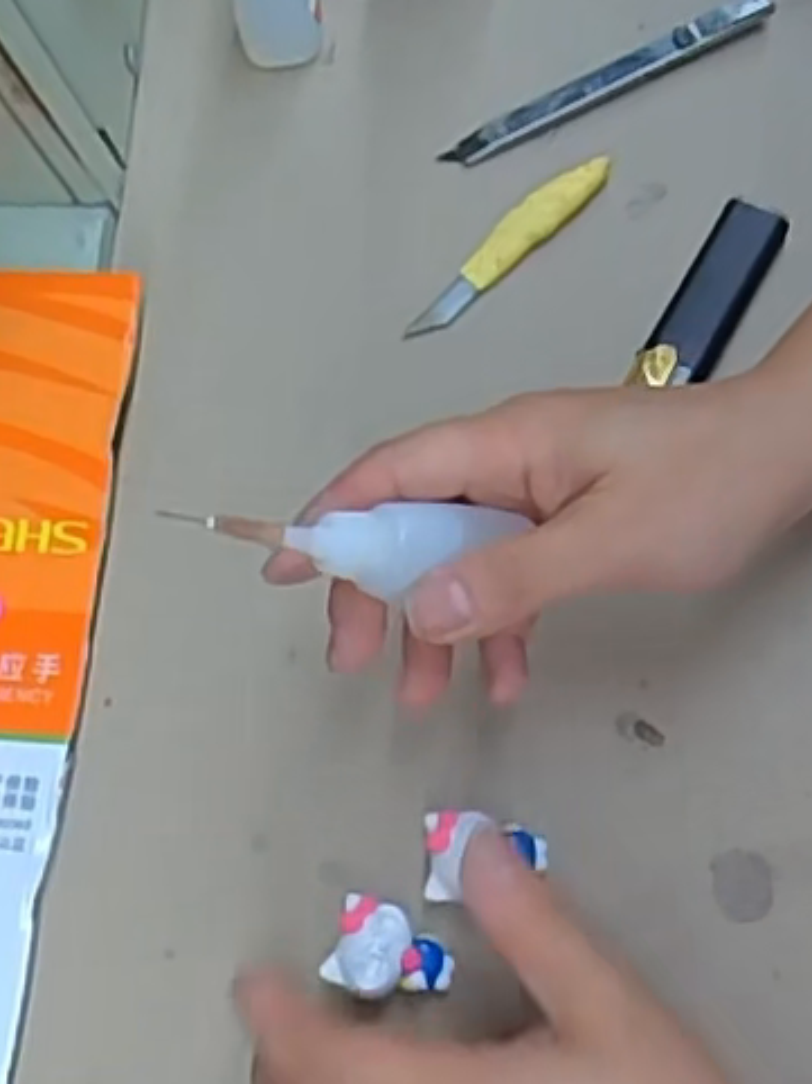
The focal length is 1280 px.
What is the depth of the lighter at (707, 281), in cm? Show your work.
Edge pixels: (766, 208), (660, 386)
Real size ≈ 7.0 cm
Size in pixels = sqrt((766 - 660)^2 + (386 - 208)^2) = 207 px
Distance from the camera = focal length * real size / size in pixels = 1280 * 7.0 / 207 = 43.3 cm
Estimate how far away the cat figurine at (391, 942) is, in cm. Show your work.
Edge pixels: (338, 936), (452, 979)
Real size ≈ 3.5 cm
Size in pixels = sqrt((452 - 338)^2 + (979 - 936)^2) = 122 px
Distance from the camera = focal length * real size / size in pixels = 1280 * 3.5 / 122 = 36.7 cm
